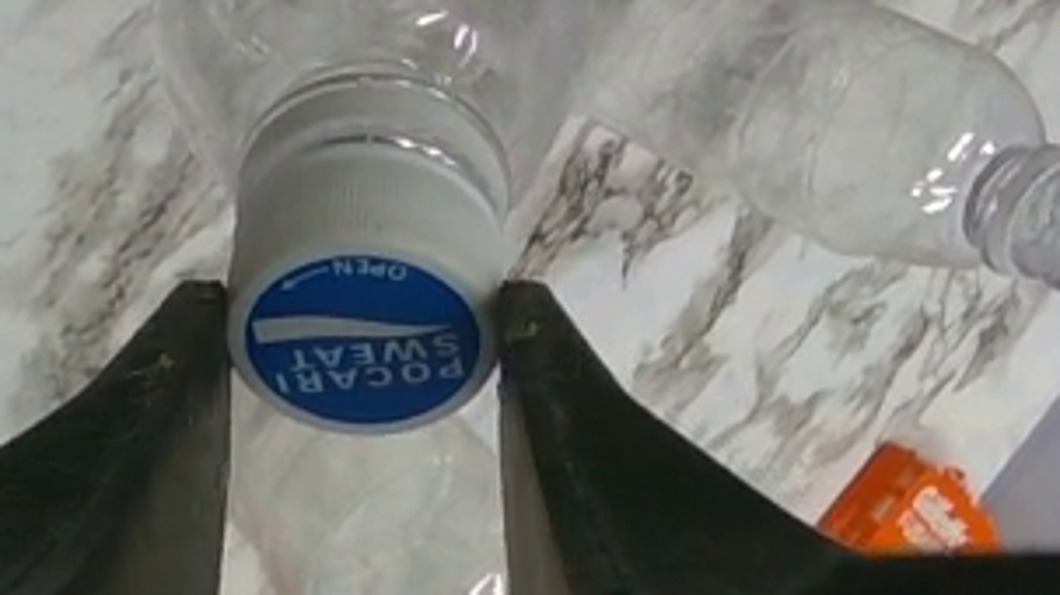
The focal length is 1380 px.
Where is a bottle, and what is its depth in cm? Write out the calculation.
Pixel: (851, 124)
Opposite edges: (818, 241), (893, 15)
Span in the image = √((893 - 818)² + (241 - 15)²) = 238 px
Physical span ≈ 6.1 cm
Depth = focal length · physical span / span in the image = 1380 · 6.1 / 238 = 35.4 cm
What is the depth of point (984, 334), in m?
0.643
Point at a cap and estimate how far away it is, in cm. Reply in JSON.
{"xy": [369, 239], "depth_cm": 13.2}
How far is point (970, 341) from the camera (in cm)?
63.9
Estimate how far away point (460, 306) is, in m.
0.135
